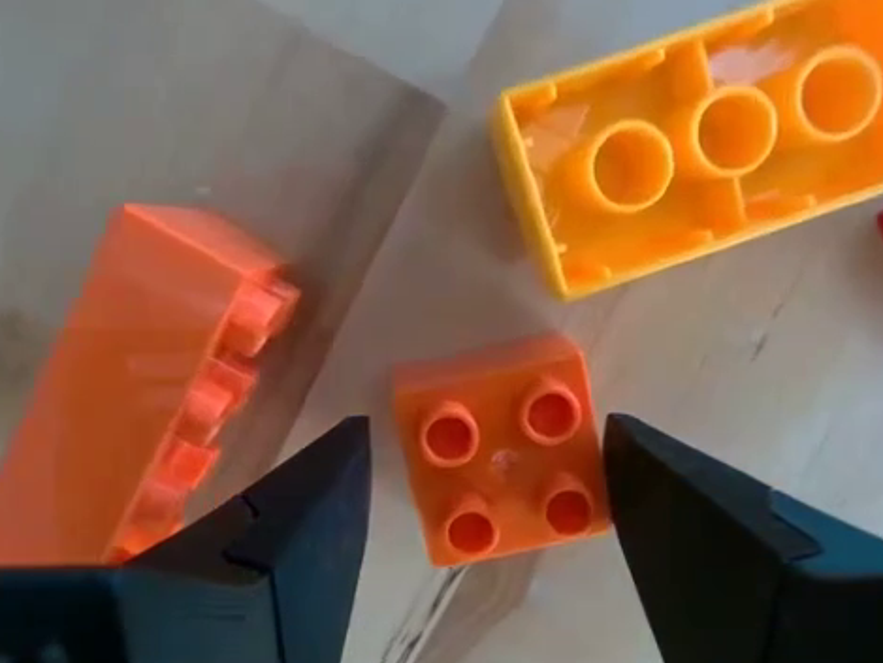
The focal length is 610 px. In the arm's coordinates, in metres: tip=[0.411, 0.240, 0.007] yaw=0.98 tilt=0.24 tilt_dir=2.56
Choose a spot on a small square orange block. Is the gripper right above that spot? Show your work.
Small square orange block: at (503, 466)
Going straight down, the gripper lands at: (495, 442)
Offset right in the picture: about 0.000 m
Offset up in the picture: about 0.000 m
Picture right, in the arm's axes = (cos(yaw), sin(yaw)) = (cos(0.98), sin(0.98)) = (0.557, 0.830)
Picture up, in the arm's axes = (-sin(yaw), cos(yaw)) = (-0.830, 0.557)
Move = offset right * picture right + offset up * picture up = 0.000 * (0.557, 0.830) + 0.000 * (-0.830, 0.557) = (0.000, 0.000) m
Target = tip + move = (0.411, 0.240) + (0.000, 0.000) = (0.411, 0.240) m
Length of the move = sqrt(0.000^2 + 0.000^2) = 0.000 m
Lined up (within 0.02 m)? 0.000 < 0.02, so yes
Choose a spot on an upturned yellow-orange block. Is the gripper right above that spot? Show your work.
Upturned yellow-orange block: at (735, 136)
Going straight down, the gripper lands at: (495, 442)
Offset right in the picture: about 0.033 m
Offset up in the picture: about 0.051 m
Picture right, in the arm's axes = (cos(yaw), sin(yaw)) = (cos(0.98), sin(0.98)) = (0.557, 0.830)
Picture up, in the arm's axes = (-sin(yaw), cos(yaw)) = (-0.830, 0.557)
Move = offset right * picture right + offset up * picture up = 0.033 * (0.557, 0.830) + 0.051 * (-0.830, 0.557) = (-0.024, 0.056) m
Target = tip + move = (0.411, 0.240) + (-0.024, 0.056) = (0.387, 0.296) m
Length of the move = sqrt((-0.024)^2 + 0.056^2) = 0.061 m
Lined up (within 0.02 m)? 0.061 >= 0.02, so no
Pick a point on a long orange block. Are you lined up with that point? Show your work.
Long orange block: at (132, 390)
Going straight down, the gripper lands at: (495, 442)
Offset right in the picture: about -0.052 m
Offset up in the picture: about 0.015 m
Picture right, in the arm's axes = (cos(yaw), sin(yaw)) = (cos(0.98), sin(0.98)) = (0.557, 0.830)
Picture up, in the arm's axes = (-sin(yaw), cos(yaw)) = (-0.830, 0.557)
Move = offset right * picture right + offset up * picture up = -0.052 * (0.557, 0.830) + 0.015 * (-0.830, 0.557) = (-0.041, -0.035) m
Target = tip + move = (0.411, 0.240) + (-0.041, -0.035) = (0.370, 0.205) m
Length of the move = sqrt((-0.041)^2 + (-0.035)^2) = 0.054 m
Lined up (within 0.02 m)? 0.054 >= 0.02, so no
